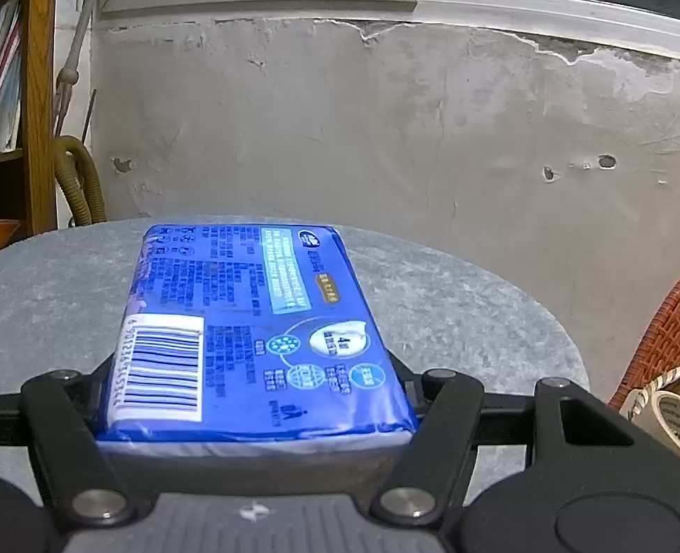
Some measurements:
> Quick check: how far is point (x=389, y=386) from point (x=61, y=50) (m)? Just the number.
1.333
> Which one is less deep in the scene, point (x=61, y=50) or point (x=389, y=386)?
point (x=389, y=386)
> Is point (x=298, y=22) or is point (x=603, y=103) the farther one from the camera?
point (x=298, y=22)
